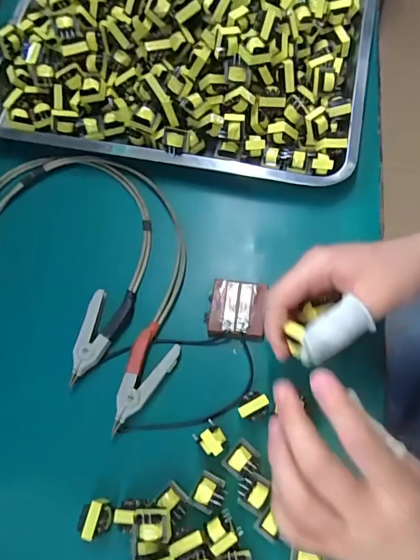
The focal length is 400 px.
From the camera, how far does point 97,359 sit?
0.343 metres

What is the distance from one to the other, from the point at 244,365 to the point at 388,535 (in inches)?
6.44

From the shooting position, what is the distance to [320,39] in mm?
436

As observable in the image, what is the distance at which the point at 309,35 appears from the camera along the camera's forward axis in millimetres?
426

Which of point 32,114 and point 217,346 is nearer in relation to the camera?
point 217,346

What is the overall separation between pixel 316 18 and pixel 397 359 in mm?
374

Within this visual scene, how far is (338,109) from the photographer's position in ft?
1.276

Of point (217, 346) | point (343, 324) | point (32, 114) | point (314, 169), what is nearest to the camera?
point (343, 324)

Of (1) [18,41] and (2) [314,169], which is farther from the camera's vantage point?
(1) [18,41]

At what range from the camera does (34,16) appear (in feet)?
1.547

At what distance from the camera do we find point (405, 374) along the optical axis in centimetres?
43.5

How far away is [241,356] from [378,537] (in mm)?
167

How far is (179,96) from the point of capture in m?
0.402

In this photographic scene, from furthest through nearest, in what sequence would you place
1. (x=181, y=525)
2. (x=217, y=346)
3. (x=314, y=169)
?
(x=314, y=169), (x=217, y=346), (x=181, y=525)

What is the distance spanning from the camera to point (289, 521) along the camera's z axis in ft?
0.701

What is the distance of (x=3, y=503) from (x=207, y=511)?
10.77 inches

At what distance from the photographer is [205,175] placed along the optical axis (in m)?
0.396

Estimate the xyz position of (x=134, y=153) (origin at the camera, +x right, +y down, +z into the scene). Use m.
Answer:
(-0.070, -0.119, 0.405)

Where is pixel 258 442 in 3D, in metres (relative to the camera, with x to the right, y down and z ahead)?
(0.040, 0.131, 0.307)

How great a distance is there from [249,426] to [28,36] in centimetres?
45.5

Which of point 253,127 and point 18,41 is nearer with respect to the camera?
point 253,127

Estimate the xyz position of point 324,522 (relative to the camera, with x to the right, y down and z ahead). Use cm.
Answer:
(6.4, 13.4, 20.5)

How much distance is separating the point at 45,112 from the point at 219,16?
0.196m
